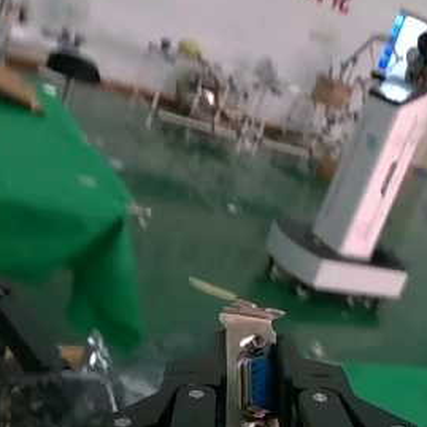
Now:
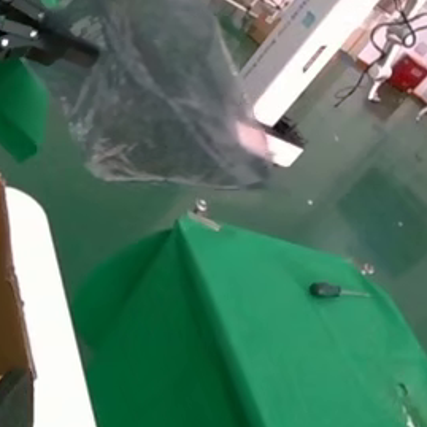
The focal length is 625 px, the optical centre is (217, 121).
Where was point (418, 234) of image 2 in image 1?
out of view
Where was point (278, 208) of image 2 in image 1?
[402, 343]
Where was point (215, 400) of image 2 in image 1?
out of view
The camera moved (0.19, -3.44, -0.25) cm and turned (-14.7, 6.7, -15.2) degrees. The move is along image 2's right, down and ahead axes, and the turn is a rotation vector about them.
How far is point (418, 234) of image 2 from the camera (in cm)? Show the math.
Same point in image 1: out of view, so can't triangulate
Depth ≈ 465.6 cm
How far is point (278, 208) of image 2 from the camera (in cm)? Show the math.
Same point in image 1: (402, 343)
Lens distortion: small
Corrected for the turn = (402, 343) rotated by (14.7, -6.7, 15.2) degrees = (278, 200)
Disparity in y = 200 − 208 = -8 px, too small to triangulate
Depth ≈ 343.6 cm
